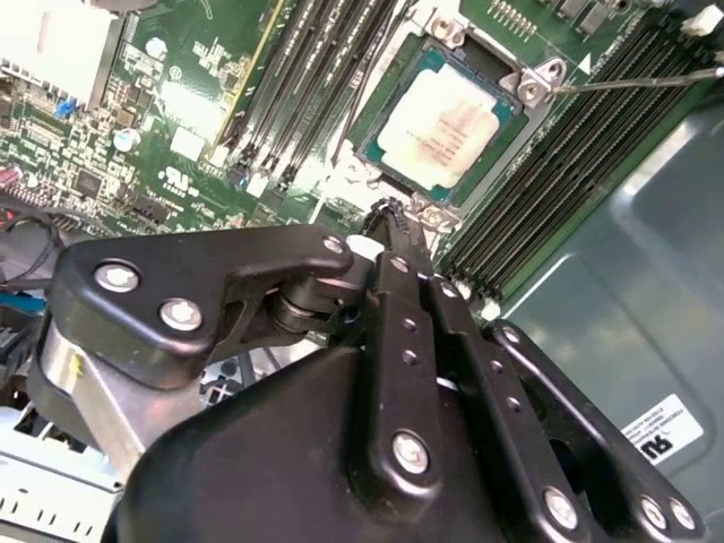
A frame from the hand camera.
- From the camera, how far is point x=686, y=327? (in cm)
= 16
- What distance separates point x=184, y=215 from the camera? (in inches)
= 9
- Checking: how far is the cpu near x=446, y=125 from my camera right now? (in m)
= 0.20
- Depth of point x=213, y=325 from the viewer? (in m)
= 0.08
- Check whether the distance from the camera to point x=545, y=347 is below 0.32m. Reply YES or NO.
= YES
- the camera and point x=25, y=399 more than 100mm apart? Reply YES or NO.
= YES
